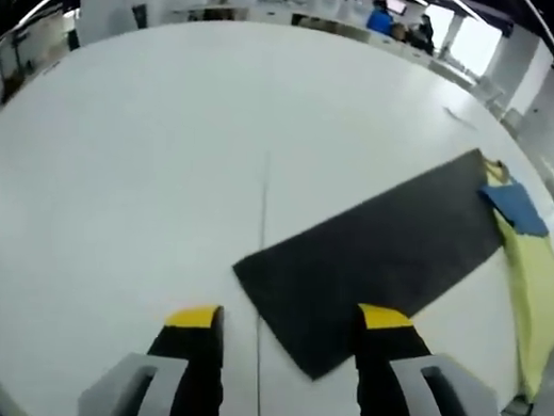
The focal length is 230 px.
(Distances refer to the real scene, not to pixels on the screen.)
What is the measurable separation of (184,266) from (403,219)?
0.180 metres

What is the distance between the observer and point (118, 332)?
9.9cm

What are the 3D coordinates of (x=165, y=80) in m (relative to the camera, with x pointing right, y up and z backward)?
(-0.177, 0.200, -0.284)

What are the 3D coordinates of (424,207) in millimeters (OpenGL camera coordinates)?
(148, 1, -193)

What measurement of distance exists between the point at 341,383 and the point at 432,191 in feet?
0.699

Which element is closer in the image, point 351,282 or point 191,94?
point 351,282

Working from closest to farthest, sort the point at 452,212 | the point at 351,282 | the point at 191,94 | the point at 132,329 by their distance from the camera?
the point at 132,329 < the point at 351,282 < the point at 452,212 < the point at 191,94

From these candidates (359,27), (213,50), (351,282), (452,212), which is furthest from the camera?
(359,27)

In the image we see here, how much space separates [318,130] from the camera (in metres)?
0.238

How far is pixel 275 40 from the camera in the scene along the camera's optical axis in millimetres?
501

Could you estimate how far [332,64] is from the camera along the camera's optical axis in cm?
41.8

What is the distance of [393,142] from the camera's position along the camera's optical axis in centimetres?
25.4

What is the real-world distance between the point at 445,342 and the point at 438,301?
37mm

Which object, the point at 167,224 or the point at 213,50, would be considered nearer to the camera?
the point at 167,224

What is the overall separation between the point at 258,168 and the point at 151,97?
0.676ft

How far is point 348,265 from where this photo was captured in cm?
14.8

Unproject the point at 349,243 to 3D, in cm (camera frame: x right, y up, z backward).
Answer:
(5.3, -2.6, -15.8)

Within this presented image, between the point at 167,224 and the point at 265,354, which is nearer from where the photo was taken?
the point at 265,354

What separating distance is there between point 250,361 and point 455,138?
48.0 centimetres

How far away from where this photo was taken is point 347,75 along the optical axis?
1.261ft

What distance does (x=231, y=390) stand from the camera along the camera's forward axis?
0.305 feet

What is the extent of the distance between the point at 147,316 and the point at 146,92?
0.300 m

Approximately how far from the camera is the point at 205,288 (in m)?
0.127
